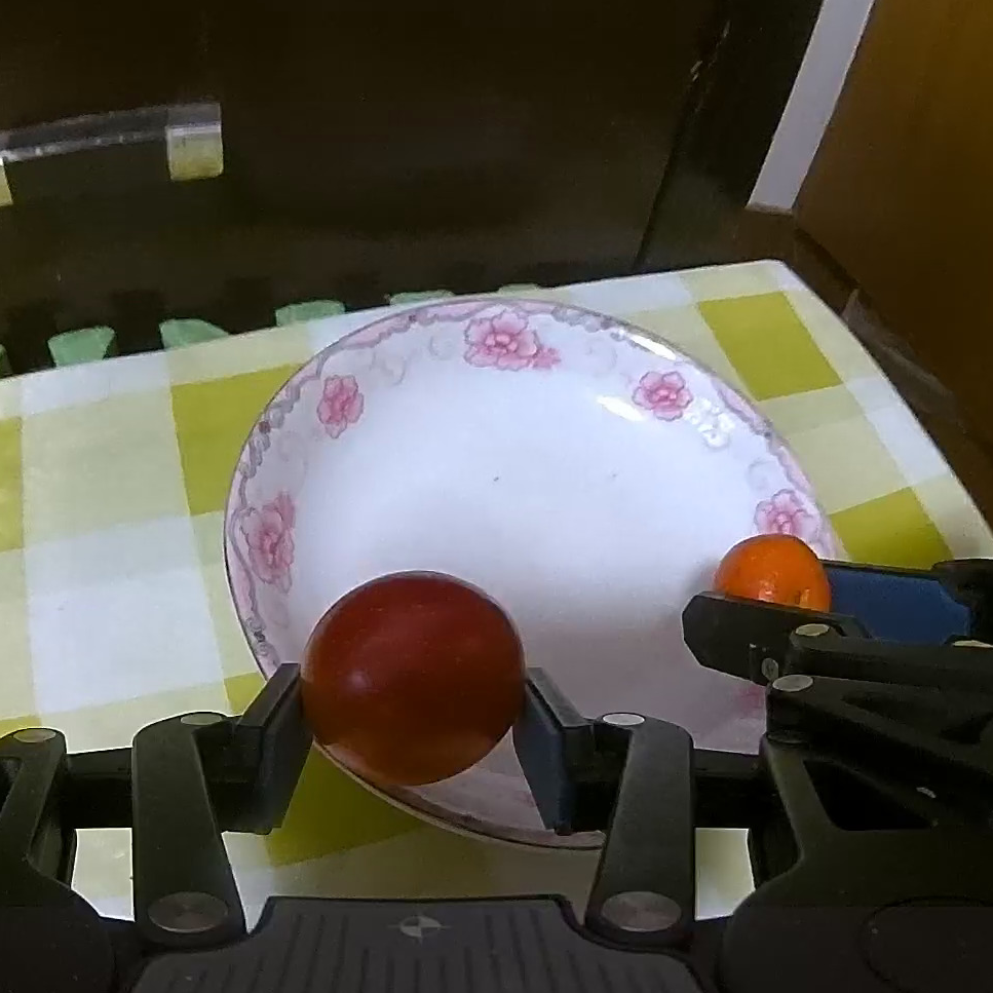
**Using the floral bowl at (x=532, y=451) as the origin, is the red tomato at (x=412, y=669) up or down along the image's vertical axis?
a: down
b: up**
a

**Estimate the width of the red tomato at (x=412, y=669): is it below 0.9 in?
a: No
b: Yes**
a

**Tell me whether the floral bowl at (x=532, y=451) has to head closer to the camera or farther from the camera to reach the red tomato at (x=412, y=669).
a: farther
b: closer**
b

